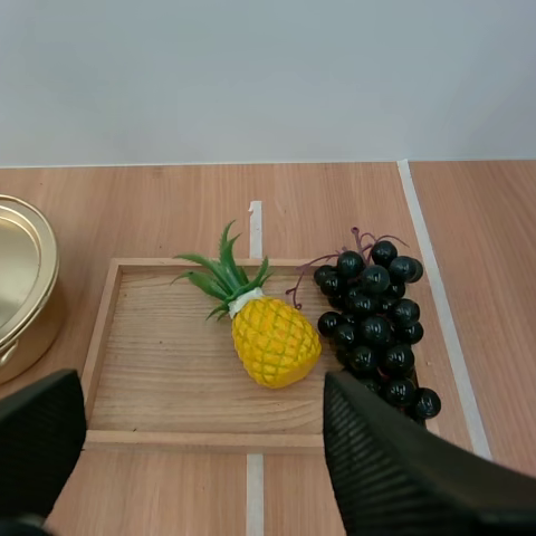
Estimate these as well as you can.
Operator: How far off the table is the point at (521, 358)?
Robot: approx. 0 centimetres
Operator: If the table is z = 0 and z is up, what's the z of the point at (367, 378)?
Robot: approx. 4 centimetres
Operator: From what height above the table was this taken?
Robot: approx. 34 centimetres
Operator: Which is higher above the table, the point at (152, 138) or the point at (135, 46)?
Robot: the point at (135, 46)
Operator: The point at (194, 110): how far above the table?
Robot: approx. 7 centimetres
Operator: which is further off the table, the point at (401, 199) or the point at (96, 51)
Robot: the point at (96, 51)
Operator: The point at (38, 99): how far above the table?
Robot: approx. 9 centimetres
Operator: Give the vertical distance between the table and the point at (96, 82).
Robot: approx. 10 centimetres
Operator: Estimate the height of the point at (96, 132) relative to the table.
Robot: approx. 5 centimetres
